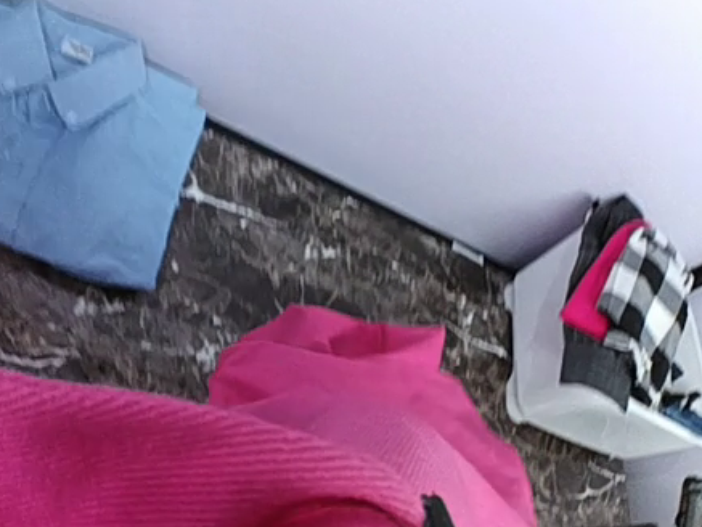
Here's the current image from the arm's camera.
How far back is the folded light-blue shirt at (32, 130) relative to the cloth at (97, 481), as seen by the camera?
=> 0.298 meters
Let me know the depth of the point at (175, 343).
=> 0.451 meters
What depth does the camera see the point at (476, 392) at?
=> 0.654 meters
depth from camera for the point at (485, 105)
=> 0.571 meters
